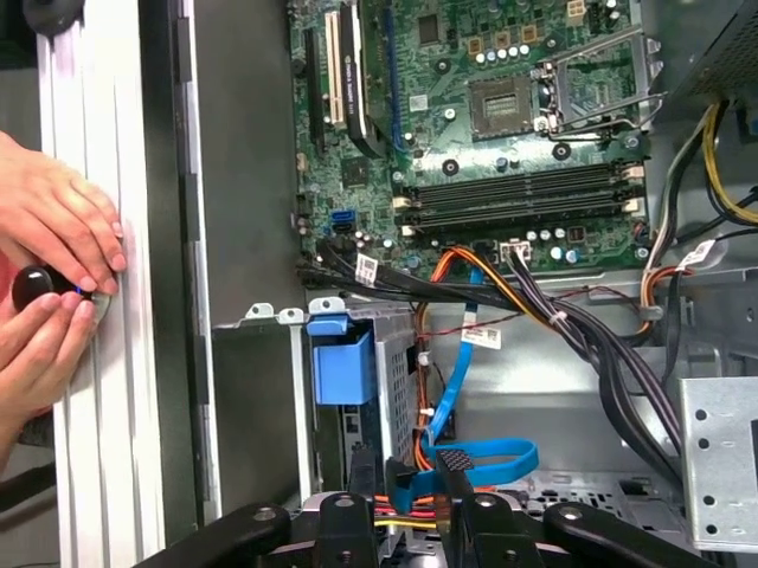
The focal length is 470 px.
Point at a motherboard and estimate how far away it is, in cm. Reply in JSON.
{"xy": [471, 123], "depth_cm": 33.3}
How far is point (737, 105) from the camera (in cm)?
28.8
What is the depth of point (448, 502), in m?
0.12
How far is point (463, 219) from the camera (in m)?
0.33
